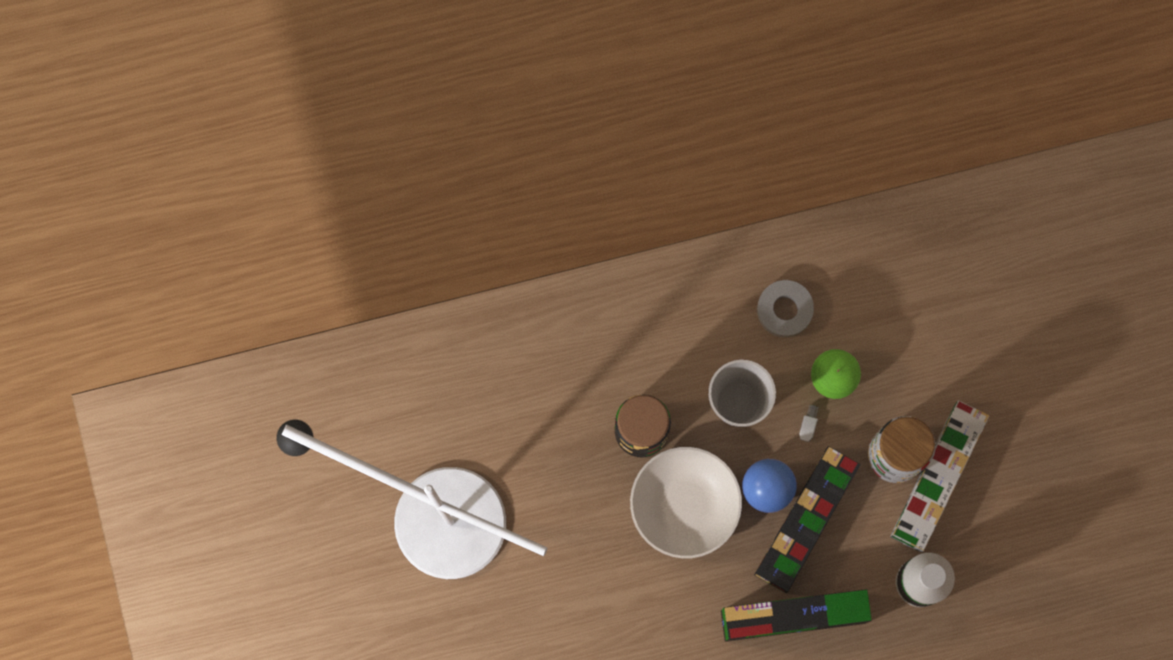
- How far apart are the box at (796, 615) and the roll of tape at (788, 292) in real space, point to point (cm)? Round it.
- ~41 centimetres.
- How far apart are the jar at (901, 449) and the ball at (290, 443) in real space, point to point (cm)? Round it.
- ~74 centimetres.
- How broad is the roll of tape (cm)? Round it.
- ~7 centimetres.
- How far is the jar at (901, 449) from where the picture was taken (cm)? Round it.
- ~350 centimetres.
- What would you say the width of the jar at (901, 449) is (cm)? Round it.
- ~7 centimetres.
